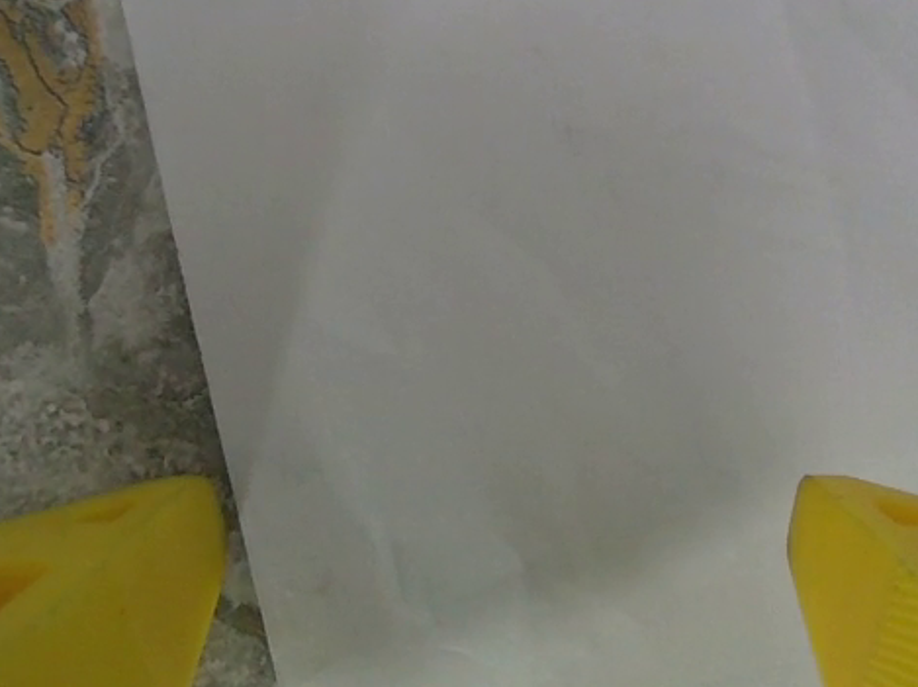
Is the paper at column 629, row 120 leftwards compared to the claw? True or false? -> false
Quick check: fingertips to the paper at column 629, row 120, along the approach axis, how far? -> 3.4cm
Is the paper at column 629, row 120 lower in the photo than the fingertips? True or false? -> false
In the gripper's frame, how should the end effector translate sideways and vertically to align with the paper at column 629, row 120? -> 1.7cm right, then 3.9cm up
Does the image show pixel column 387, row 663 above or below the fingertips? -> below
